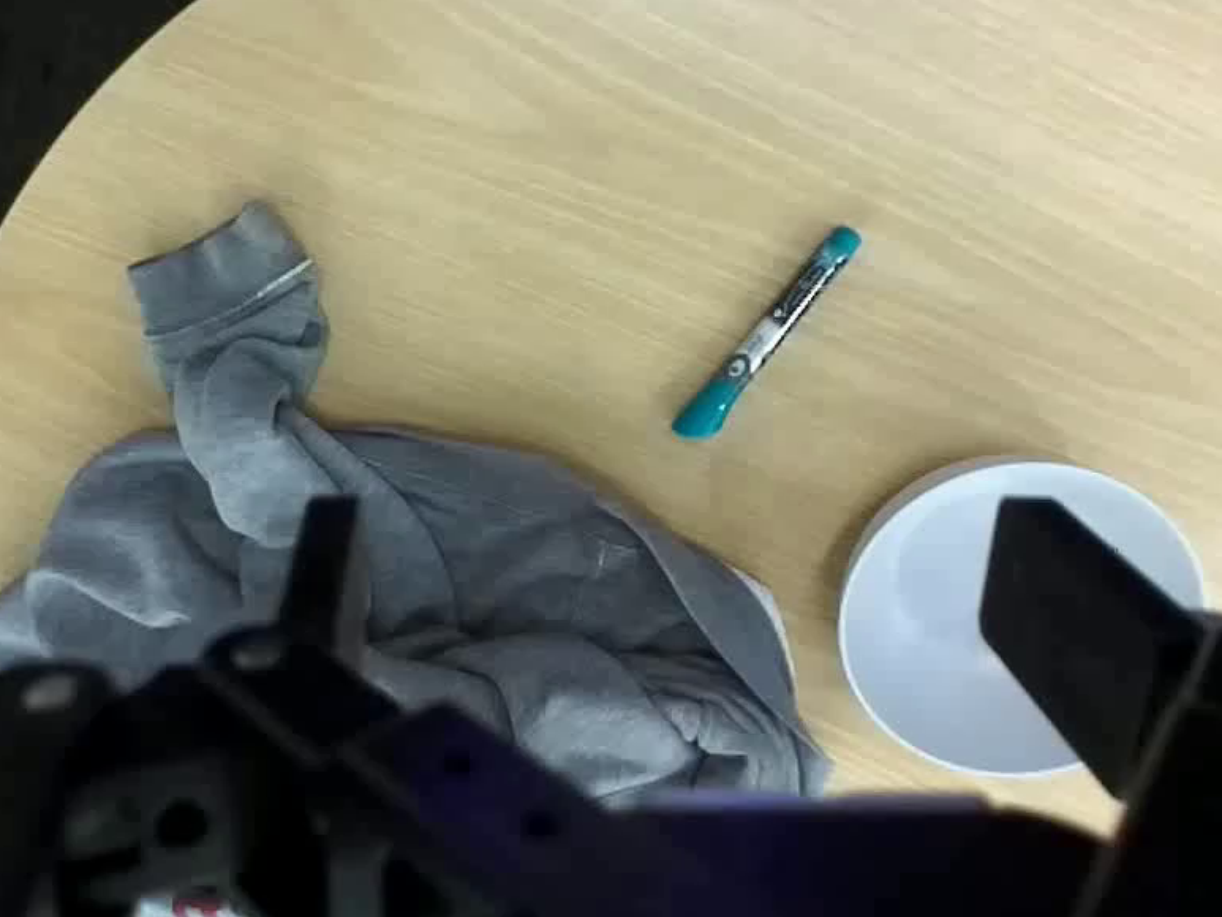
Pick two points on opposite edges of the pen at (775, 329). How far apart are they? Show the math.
Real span: about 13.3 cm
Opposite edges: (686, 437), (857, 232)
Apparent span = sqrt((857 - 686)^2 + (437 - 232)^2) = 267 px
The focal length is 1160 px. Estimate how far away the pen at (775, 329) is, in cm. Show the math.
Distance from the camera = focal length * real span / apparent span = 1160 * 13.3 / 267 = 57.8 cm
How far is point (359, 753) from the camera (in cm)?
9.3
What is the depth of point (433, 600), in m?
0.654
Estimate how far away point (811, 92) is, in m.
0.572
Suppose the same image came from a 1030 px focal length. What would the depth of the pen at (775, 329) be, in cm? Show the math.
Distance from the camera = focal length * real span / apparent span = 1030 * 13.3 / 267 = 51.3 cm
